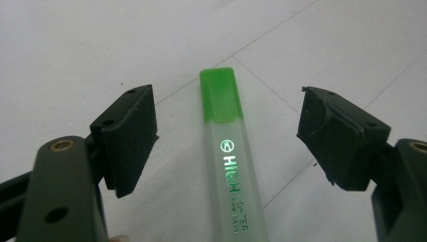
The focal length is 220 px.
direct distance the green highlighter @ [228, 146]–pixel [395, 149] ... 7.4 centimeters
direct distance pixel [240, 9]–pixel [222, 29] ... 3.2 centimeters
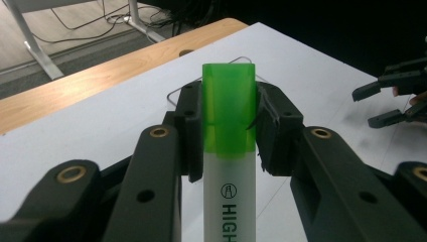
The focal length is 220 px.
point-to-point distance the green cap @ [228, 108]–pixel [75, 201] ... 6.9 centimeters
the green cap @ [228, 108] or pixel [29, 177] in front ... the green cap @ [228, 108]
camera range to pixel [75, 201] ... 5.3 centimeters
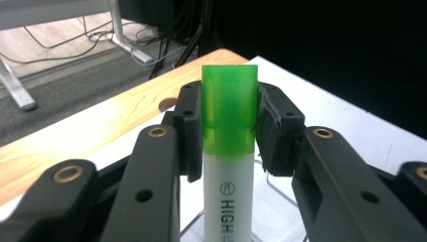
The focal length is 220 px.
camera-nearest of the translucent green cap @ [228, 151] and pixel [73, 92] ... the translucent green cap @ [228, 151]
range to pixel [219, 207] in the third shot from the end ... 11.1 centimeters
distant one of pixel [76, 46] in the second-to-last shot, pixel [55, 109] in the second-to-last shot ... pixel [76, 46] in the second-to-last shot
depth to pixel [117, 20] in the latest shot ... 153.7 centimeters
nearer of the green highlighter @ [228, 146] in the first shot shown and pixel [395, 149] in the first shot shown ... pixel [395, 149] in the first shot shown
